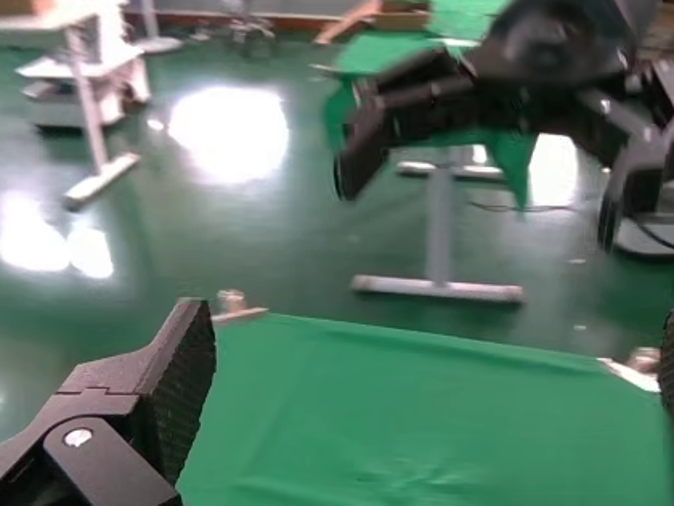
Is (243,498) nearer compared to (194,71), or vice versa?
(243,498)

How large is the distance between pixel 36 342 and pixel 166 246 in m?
0.672

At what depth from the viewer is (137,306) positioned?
2.462 meters

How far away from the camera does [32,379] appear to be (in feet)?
7.043

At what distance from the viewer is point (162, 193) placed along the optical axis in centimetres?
322.9

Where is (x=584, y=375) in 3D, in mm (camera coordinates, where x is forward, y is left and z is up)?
(852, -314, -154)

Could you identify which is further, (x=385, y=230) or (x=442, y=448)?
(x=385, y=230)

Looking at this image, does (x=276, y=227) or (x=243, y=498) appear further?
(x=276, y=227)

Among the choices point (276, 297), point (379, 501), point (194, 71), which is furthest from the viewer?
point (194, 71)

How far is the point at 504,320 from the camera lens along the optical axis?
7.526 ft

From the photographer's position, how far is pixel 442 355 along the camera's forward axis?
897 mm

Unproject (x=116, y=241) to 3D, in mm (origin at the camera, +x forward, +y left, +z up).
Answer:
(2870, 871, 41)

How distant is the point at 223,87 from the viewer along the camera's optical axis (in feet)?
15.001

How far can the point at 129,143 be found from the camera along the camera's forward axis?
3.773m

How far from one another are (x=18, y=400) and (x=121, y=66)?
2454 mm

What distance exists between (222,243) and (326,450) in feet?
6.946

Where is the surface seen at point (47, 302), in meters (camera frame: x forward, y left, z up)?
(2.509, 1.000, -0.177)

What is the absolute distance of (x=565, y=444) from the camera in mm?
755

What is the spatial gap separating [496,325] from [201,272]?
3.616 feet

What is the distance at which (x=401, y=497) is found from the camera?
2.317 feet

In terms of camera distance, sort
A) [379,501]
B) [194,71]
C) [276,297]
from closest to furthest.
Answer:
[379,501], [276,297], [194,71]

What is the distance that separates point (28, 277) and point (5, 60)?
3.123m

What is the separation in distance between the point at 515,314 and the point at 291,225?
104.7 centimetres
